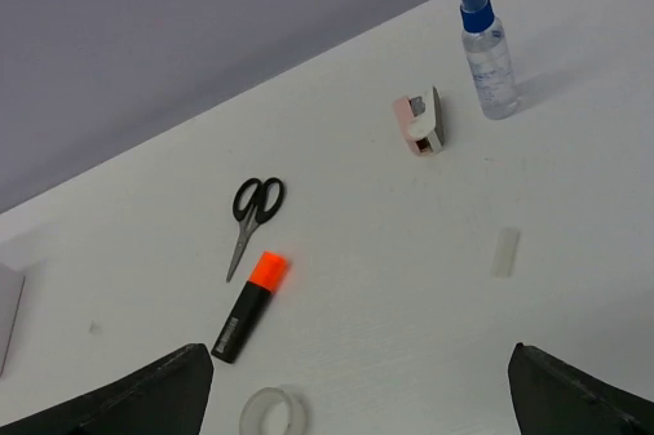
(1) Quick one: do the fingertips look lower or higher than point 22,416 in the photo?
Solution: higher
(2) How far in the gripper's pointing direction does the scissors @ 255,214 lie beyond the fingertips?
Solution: 0.305 meters
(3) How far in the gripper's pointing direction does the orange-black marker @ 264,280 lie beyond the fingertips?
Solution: 0.216 meters
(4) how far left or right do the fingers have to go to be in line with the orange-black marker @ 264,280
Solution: 0.083 meters to the left
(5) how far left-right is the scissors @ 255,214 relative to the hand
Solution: 0.103 meters to the left
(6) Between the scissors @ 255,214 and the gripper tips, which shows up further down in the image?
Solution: the gripper tips
